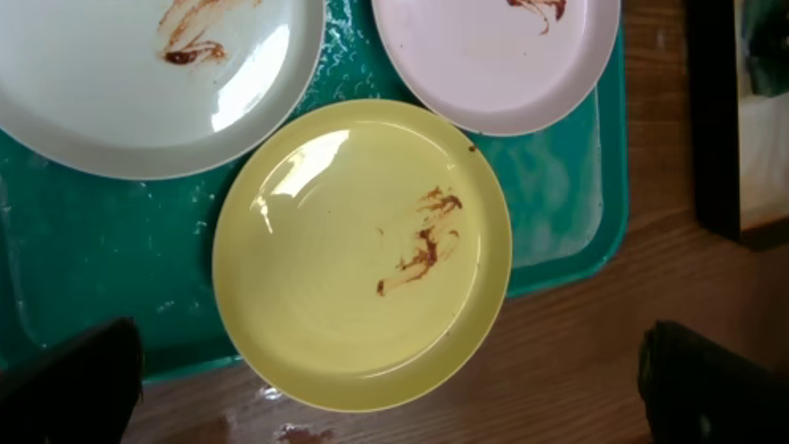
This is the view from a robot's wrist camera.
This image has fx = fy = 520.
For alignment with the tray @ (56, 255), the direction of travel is left.
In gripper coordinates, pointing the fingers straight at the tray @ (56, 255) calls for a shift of 17.7 cm to the left and 9.3 cm down.
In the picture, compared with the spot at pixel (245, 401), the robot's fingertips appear higher.
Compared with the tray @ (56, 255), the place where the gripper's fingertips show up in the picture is lower.
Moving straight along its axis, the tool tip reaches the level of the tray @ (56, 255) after 15.0 cm.
